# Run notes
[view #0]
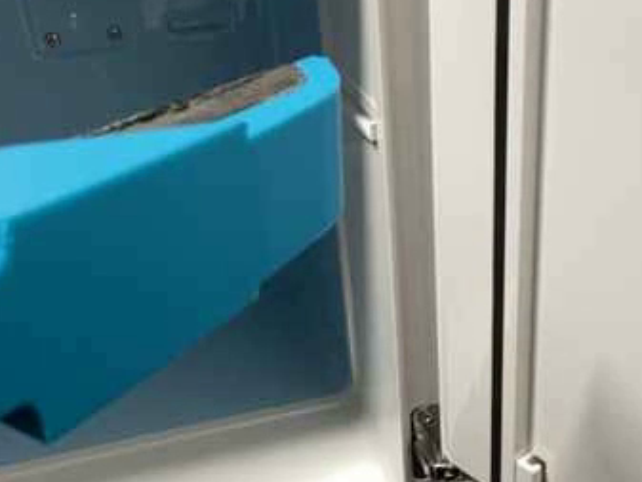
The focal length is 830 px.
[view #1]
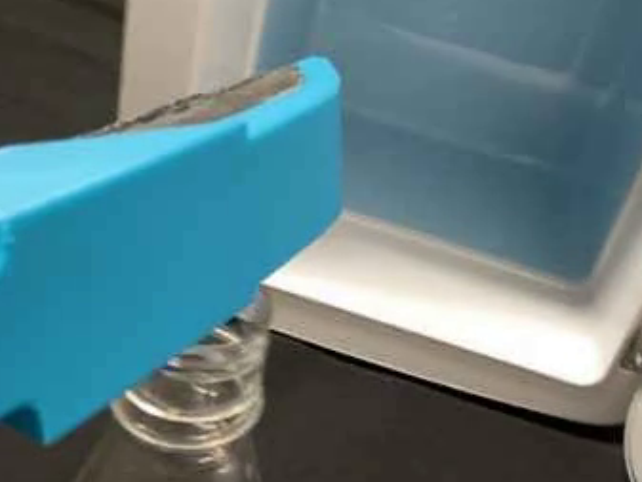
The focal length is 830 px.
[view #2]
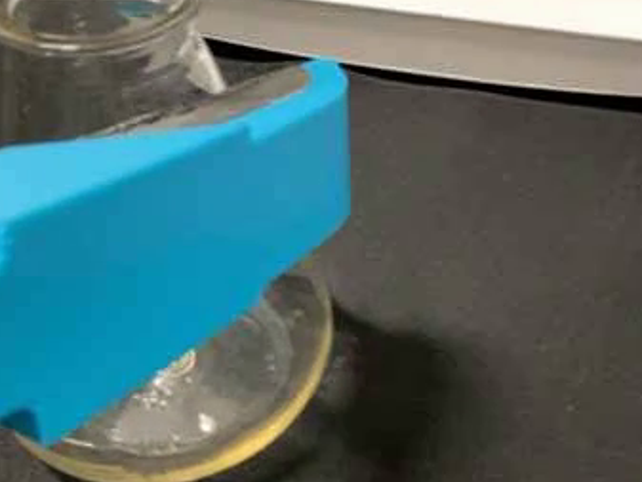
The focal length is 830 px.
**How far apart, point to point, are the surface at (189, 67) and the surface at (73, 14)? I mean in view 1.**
about 0.352 m

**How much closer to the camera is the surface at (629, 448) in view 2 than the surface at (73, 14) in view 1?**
0.455 m

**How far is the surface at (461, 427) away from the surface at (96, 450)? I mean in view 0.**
about 0.179 m

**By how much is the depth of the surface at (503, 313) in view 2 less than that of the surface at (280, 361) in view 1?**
0.156 m

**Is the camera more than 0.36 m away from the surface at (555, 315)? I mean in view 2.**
no

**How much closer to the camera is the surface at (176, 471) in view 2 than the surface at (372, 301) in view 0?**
0.156 m

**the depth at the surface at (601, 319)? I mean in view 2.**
about 0.229 m

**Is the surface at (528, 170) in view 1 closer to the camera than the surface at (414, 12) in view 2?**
no

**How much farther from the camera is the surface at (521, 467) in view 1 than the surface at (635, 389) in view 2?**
0.150 m

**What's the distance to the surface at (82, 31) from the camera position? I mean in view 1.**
about 0.632 m

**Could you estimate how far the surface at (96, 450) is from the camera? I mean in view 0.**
about 0.388 m

